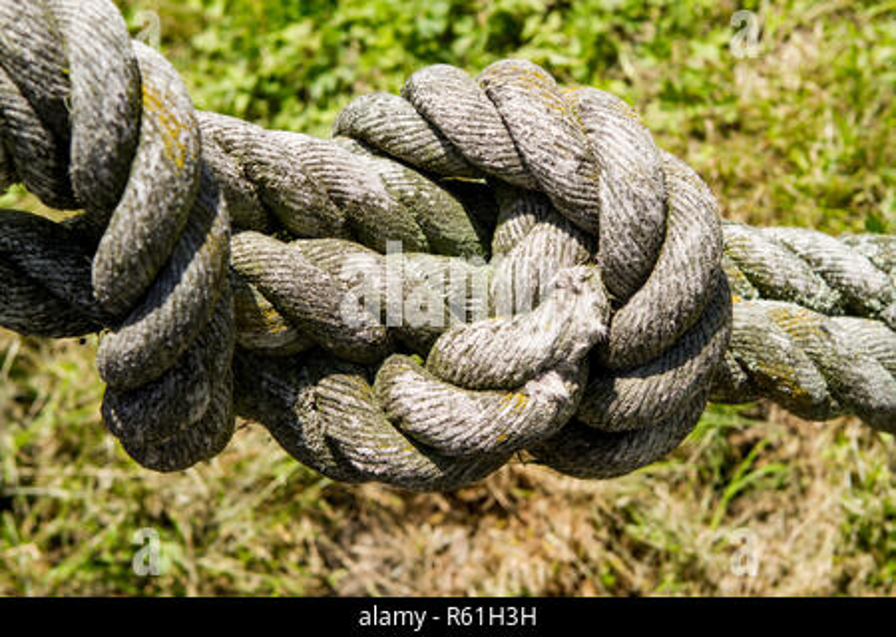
1. Planning a pinch grasp: is the large knot at x=472, y=325 narrower than the 300mm finger gap?
Yep.
2. depth of the large knot at x=472, y=325
530mm.
